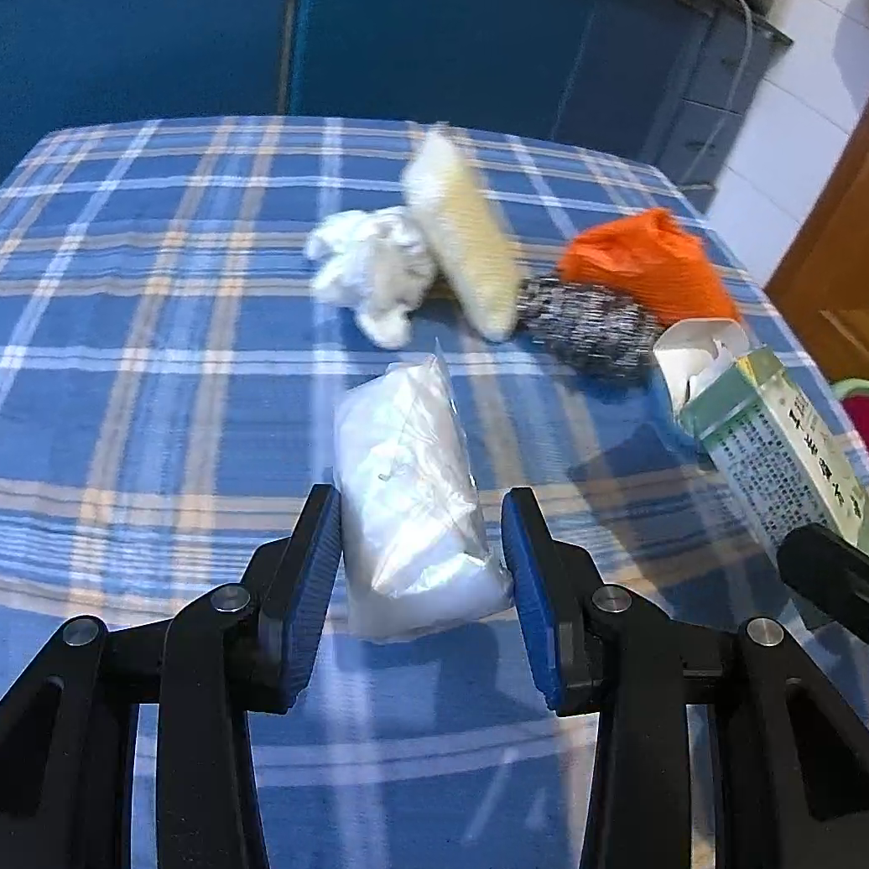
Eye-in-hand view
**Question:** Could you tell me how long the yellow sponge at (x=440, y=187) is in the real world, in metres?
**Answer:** 0.09 metres

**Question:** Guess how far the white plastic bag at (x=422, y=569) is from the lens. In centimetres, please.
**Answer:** 10 centimetres

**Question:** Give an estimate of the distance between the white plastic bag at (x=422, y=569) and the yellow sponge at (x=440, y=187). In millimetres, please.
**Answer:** 147 millimetres

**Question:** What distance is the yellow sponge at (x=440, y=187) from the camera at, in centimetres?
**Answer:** 20 centimetres

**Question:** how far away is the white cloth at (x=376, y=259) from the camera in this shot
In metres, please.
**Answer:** 0.19 metres

